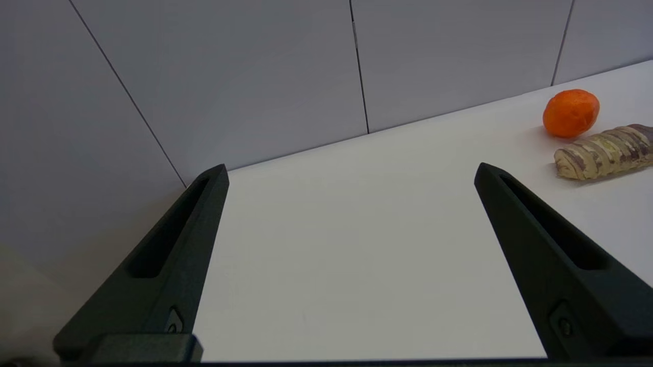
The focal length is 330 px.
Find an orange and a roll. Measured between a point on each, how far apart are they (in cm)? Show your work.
Orange: at (571, 113), depth ≈ 51.8 cm
Roll: at (604, 151), depth ≈ 46.0 cm
Gap across the image ≈ 6.7 cm
Depth gap = 51.8 - 46.0 = 5.8 cm
Distance = √(gap across the image² + depth gap²) = √(6.7² + 5.8²) = 8.9 cm
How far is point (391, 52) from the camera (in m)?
0.595
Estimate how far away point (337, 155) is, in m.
0.652
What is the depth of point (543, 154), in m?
0.540
